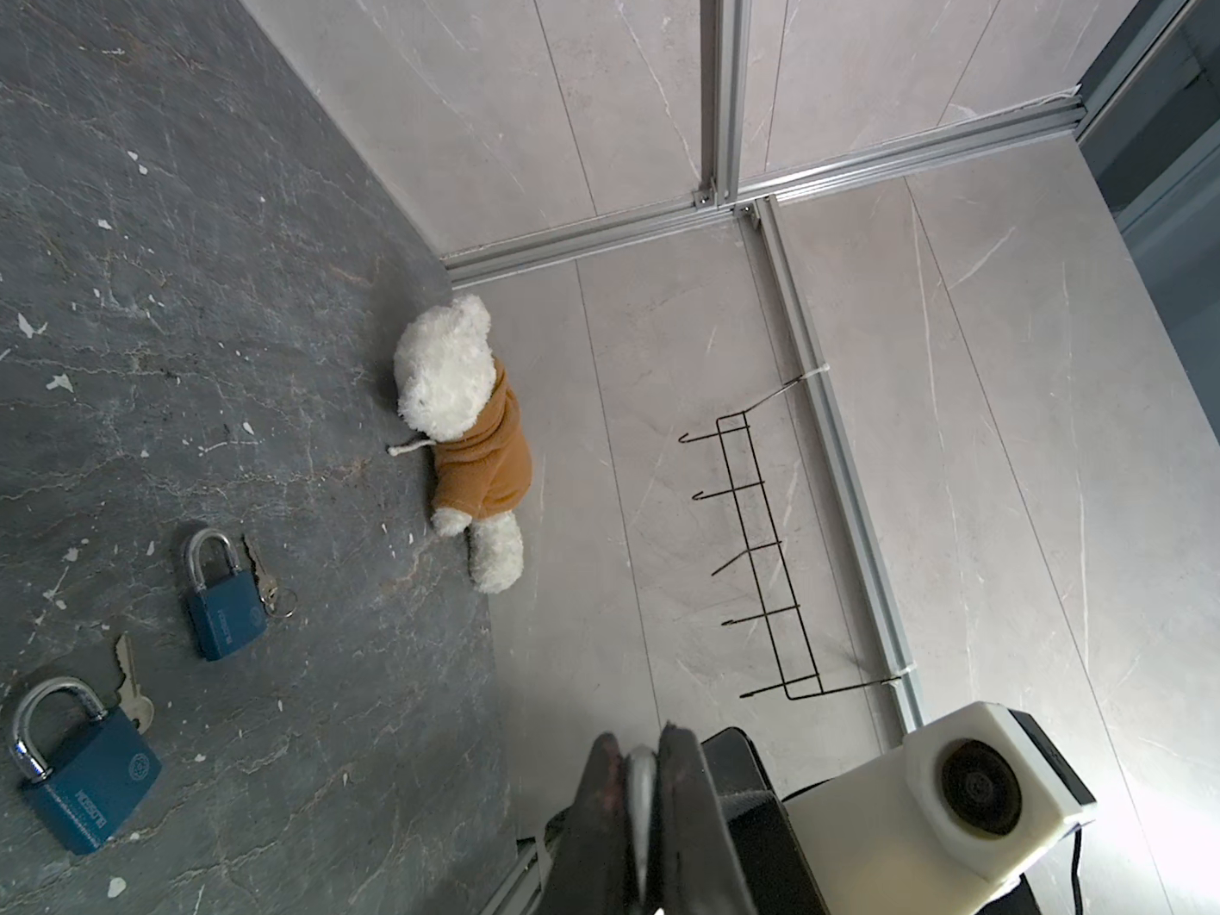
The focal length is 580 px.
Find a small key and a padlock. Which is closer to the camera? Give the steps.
Small key: pixel (134, 704), depth ~ 26.1 cm
Padlock: pixel (83, 790), depth ~ 22.3 cm
Compare the depths: 22.3 < 26.1
Closer to the camera: padlock
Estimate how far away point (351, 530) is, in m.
0.458
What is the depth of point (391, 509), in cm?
52.6
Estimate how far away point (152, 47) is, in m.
0.354
